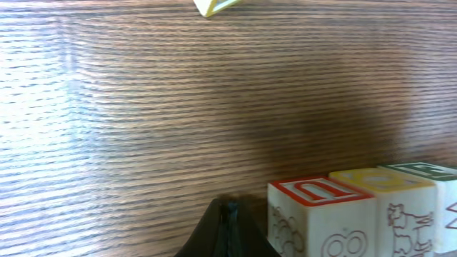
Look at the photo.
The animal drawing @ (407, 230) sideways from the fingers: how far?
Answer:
I'd say 6.8 cm right.
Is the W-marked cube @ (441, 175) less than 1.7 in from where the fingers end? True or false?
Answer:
false
